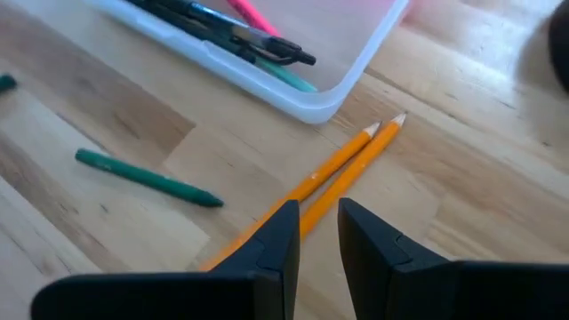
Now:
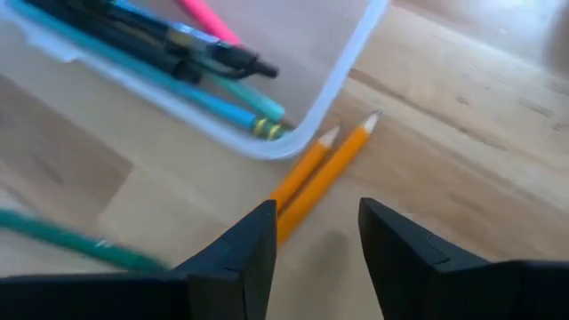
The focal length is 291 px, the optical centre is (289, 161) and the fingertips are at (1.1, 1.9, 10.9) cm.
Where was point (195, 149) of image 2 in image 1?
[245, 115]
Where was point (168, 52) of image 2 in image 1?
[232, 42]
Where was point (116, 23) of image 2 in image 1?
[192, 20]
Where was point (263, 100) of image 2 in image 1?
[302, 80]
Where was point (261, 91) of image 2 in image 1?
[299, 75]
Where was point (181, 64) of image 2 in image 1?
[242, 50]
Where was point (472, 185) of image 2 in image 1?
[458, 154]
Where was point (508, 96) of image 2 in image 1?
[484, 94]
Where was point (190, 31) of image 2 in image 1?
[249, 26]
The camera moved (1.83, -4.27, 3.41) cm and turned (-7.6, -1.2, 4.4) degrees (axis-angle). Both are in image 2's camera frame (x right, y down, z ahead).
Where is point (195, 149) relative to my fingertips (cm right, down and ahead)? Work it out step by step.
Match in image 1: (245, 115)
Lens distortion: small
Without the rotation = (245, 115) rotated by (7.6, 1.2, -4.4) degrees = (245, 78)
Disparity in y = 78 - 149 = -71 px
Pixels from centre = 78 - 161 = -83 px
Depth = (focal length * move down - pixels from centre * move ahead) / disparity = (291 * (-4.27) - (-83) * 3.41) / (-71) = (-1242.57 - (-283.03)) / (-71) = -959.54 / (-71) = 13.5 cm
Right of the camera = (x - centre x) * depth / focal length = (195 - 289) * 13.5 / 291 = -4.4 cm
Down from the camera = (y - centre y) * depth / focal length = (149 - 161) * 13.5 / 291 = -0.6 cm
Offset = (right, down, depth) - fingertips = (-4.4, -0.6, 13.5) - (1.1, 1.9, 10.9) = (-5.5, -2.5, 2.6) cm
Between the fingers? no
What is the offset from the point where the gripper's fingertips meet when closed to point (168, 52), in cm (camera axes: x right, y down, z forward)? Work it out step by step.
Match in image 1: (232, 42)
Lens distortion: small
Without the rotation = (232, 42) rotated by (7.6, 1.2, -4.4) degrees = (224, 0)
Disparity in x = 224 - 168 = 56 px
Pixels from centre = 224 - 289 = -65 px
Depth = (focal length * move right - pixels from centre * move ahead) / disparity = (291 * 1.83 - (-65) * 3.41) / 56 = (532.53 - (-221.65)) / 56 = 754.18 / 56 = 13.5 cm
Right of the camera = (x - centre x) * depth / focal length = (168 - 289) * 13.5 / 291 = -5.6 cm
Down from the camera = (y - centre y) * depth / focal length = (52 - 161) * 13.5 / 291 = -5.1 cm
Offset = (right, down, depth) - fingertips = (-5.6, -5.1, 13.5) - (1.1, 1.9, 10.9) = (-6.7, -7.0, 2.6) cm
Between the fingers? no
